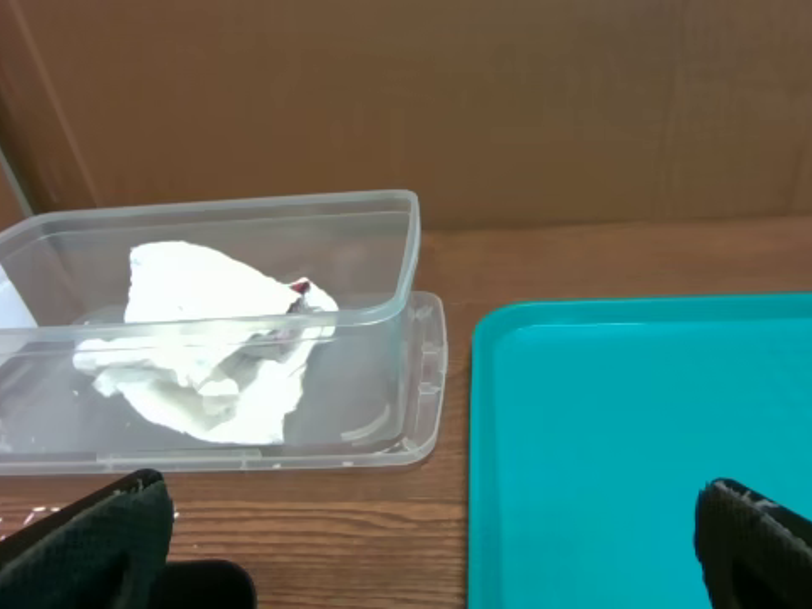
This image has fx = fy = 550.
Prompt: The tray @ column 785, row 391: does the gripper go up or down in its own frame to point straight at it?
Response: The gripper should go down.

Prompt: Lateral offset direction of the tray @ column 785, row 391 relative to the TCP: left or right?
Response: I'm going with right.

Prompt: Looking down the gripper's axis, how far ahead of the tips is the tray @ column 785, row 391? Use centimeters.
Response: The tray @ column 785, row 391 is 21.8cm ahead.

